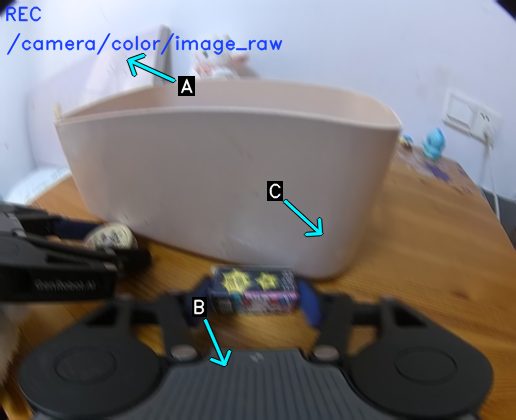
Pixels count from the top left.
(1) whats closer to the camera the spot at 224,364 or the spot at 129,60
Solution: the spot at 224,364
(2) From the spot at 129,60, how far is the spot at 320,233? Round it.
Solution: about 0.85 m
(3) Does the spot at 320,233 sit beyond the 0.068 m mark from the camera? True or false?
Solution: true
